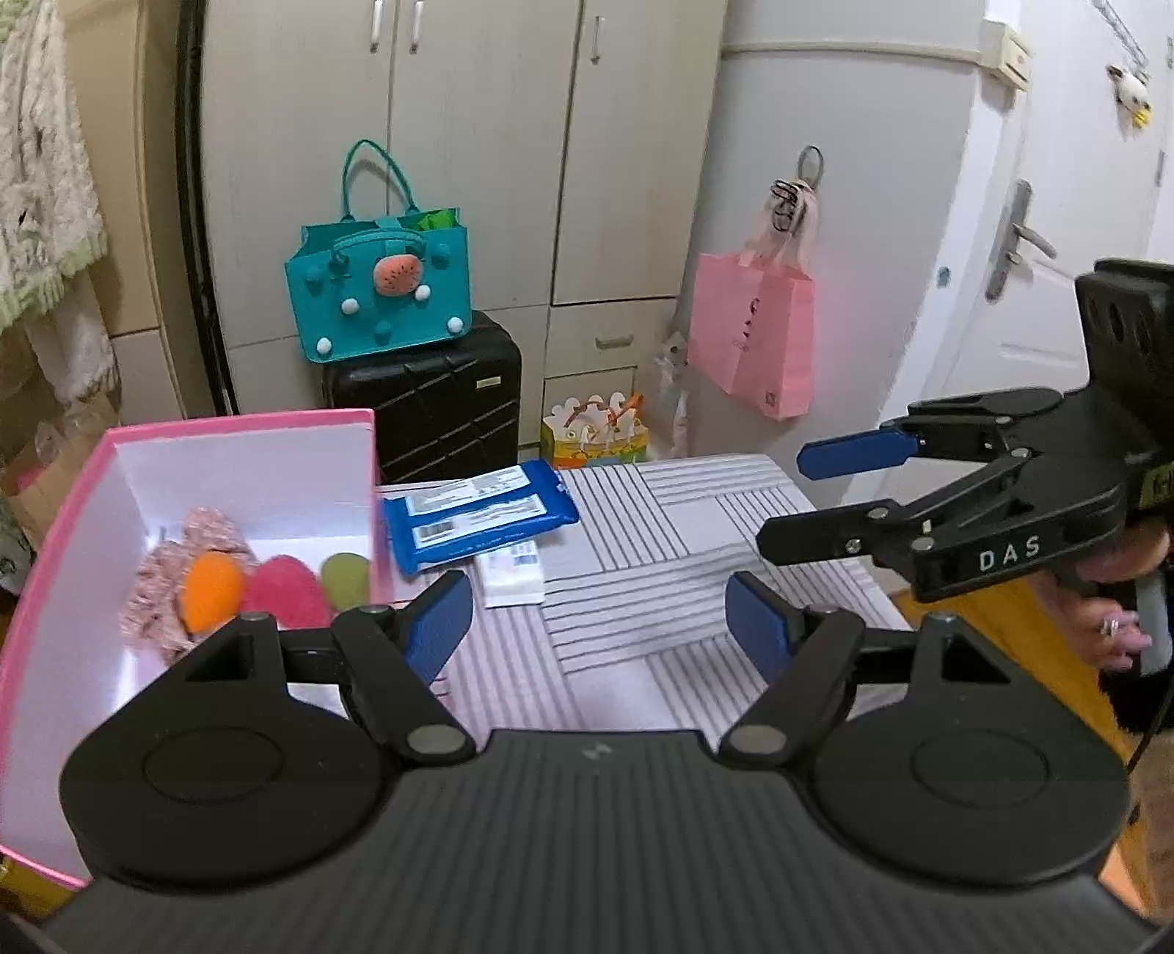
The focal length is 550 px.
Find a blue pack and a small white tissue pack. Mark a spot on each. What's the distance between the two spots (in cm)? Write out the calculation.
Blue pack: at (478, 517), depth ~ 35.4 cm
Small white tissue pack: at (513, 577), depth ~ 34.0 cm
Offset across the image ~ 4.4 cm
Depth offset = 35.4 - 34.0 = 1.4 cm
Straight-line distance = sqrt(offset across the image**2 + depth offset**2) = sqrt(4.4**2 + 1.4**2) = 4.6 cm
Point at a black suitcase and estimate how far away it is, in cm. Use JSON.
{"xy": [434, 410], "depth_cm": 90.9}
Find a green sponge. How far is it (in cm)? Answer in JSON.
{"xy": [344, 579], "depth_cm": 30.1}
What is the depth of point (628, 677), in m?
0.310
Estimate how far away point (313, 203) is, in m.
0.800
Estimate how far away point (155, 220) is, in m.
0.750
